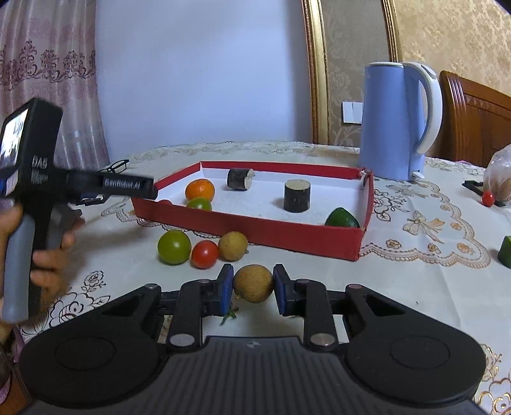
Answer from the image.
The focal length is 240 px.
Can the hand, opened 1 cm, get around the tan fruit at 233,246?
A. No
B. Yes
A.
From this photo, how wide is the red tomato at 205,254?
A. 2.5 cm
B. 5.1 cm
A.
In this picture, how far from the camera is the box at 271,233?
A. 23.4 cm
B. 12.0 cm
A.
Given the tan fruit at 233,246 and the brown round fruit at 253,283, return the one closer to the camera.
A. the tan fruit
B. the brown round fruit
B.
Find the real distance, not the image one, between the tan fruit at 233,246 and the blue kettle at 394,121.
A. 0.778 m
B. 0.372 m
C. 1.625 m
B.
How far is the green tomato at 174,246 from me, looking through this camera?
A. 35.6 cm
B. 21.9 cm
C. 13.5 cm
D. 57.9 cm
B.
